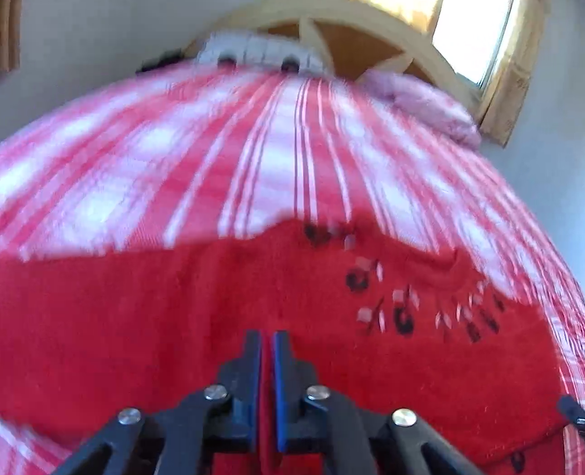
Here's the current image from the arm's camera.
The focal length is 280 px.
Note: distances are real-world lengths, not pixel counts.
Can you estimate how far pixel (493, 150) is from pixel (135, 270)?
215.7 centimeters.
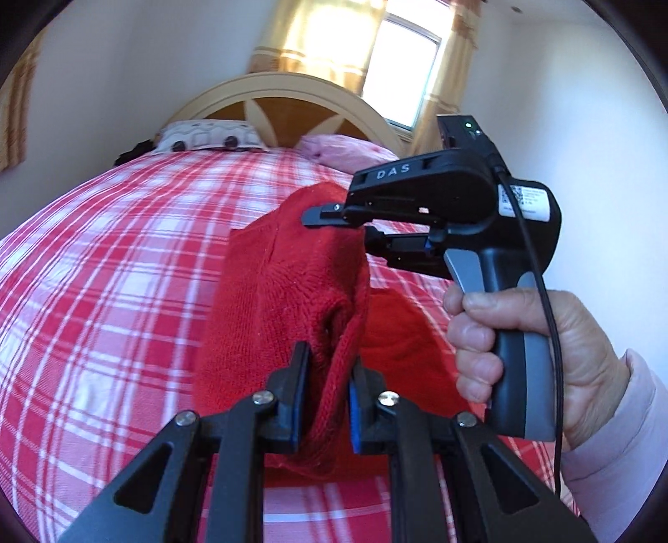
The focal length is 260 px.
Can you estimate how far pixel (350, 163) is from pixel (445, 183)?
123.0 centimeters.
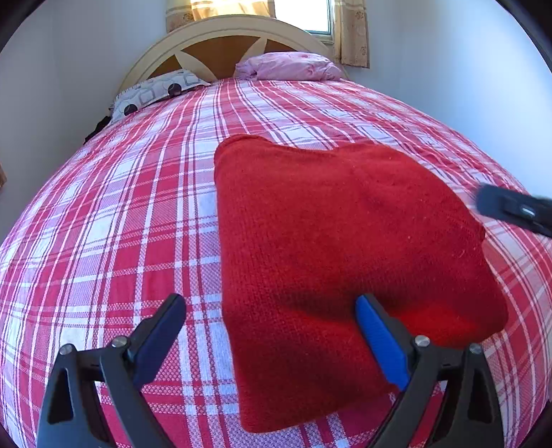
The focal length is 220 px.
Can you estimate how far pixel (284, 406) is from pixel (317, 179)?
16.3 centimeters.
